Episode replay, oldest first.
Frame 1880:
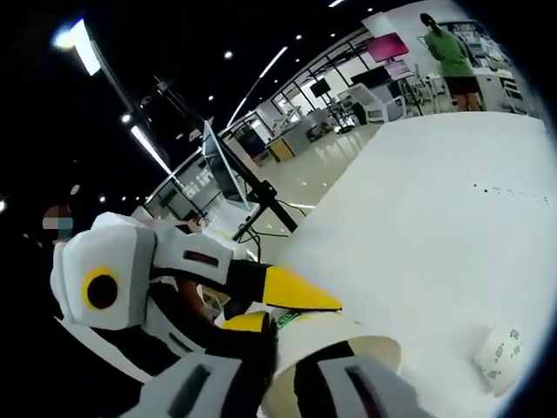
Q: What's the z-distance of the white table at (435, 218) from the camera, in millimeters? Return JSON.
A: {"estimate_mm": 262}
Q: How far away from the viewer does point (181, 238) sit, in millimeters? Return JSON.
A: {"estimate_mm": 110}
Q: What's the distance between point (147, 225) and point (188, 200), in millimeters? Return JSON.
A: {"estimate_mm": 5774}
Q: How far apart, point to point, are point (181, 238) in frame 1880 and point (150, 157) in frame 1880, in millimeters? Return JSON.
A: {"estimate_mm": 5304}
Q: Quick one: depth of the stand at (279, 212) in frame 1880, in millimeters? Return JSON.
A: {"estimate_mm": 631}
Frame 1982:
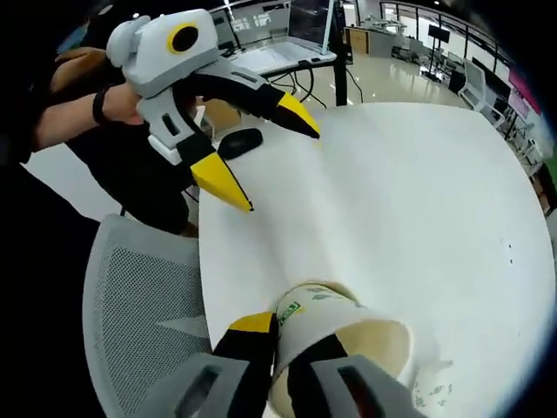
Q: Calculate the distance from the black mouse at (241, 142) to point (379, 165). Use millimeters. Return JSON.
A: {"estimate_mm": 275}
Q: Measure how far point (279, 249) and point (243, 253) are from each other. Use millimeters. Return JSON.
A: {"estimate_mm": 55}
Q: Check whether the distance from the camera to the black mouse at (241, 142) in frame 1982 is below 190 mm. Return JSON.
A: {"estimate": false}
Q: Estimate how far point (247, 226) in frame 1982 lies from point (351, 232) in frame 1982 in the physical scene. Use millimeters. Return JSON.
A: {"estimate_mm": 155}
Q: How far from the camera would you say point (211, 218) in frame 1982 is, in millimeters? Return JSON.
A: {"estimate_mm": 304}
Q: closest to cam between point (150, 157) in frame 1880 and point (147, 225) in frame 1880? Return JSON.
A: {"estimate": "point (147, 225) in frame 1880"}
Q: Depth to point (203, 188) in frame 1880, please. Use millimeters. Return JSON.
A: {"estimate_mm": 5244}
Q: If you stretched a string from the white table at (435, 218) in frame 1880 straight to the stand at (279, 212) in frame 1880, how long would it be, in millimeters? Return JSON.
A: {"estimate_mm": 480}
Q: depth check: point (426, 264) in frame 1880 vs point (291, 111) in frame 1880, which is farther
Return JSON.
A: {"estimate": "point (291, 111) in frame 1880"}
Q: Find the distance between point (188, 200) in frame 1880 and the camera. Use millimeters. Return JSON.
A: {"estimate_mm": 5149}
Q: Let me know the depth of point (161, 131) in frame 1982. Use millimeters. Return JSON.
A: {"estimate_mm": 102}
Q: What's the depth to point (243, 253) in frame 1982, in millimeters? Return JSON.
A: {"estimate_mm": 263}
